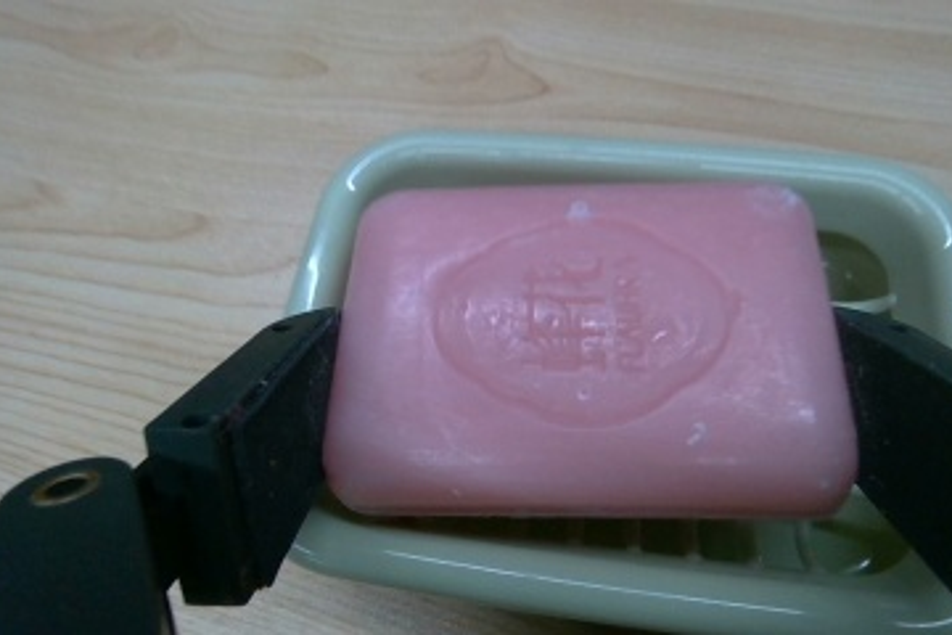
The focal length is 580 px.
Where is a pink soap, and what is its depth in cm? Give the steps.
Location: (591, 363)
Opposite edges: (339, 350), (836, 350)
Apparent size = 836 − 339 = 497 px
True size ≈ 6.7 cm
Depth = focal length × true size ÷ apparent size = 580 × 6.7 ÷ 497 = 7.8 cm
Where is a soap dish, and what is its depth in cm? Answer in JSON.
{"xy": [678, 575], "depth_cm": 8.5}
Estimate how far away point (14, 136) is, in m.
0.17
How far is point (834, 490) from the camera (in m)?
0.07
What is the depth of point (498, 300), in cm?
8.9
